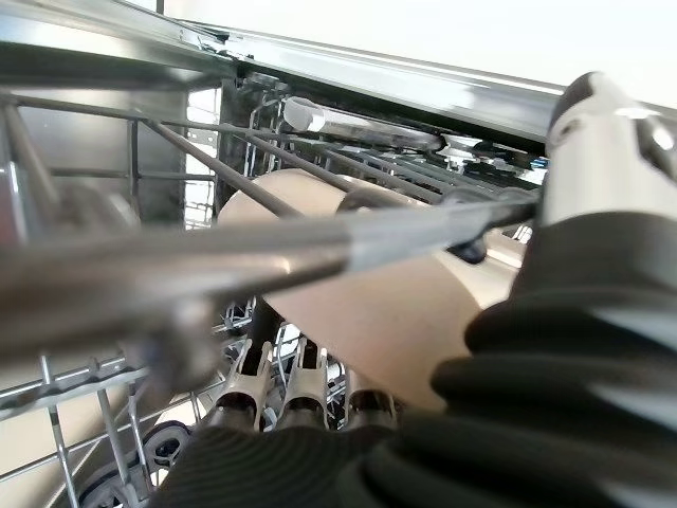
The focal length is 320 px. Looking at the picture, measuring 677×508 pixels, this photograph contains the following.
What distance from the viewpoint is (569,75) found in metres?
0.14

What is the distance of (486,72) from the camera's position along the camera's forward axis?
0.16 meters

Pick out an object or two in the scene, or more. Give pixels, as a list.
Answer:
- plate [391, 307]

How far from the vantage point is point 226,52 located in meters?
0.31

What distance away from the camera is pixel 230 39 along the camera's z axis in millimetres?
300

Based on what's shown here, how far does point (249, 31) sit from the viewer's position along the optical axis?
11.02 inches

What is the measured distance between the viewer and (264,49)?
0.28 meters

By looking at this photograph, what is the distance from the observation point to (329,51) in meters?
0.23

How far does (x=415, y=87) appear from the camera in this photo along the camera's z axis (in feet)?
0.62
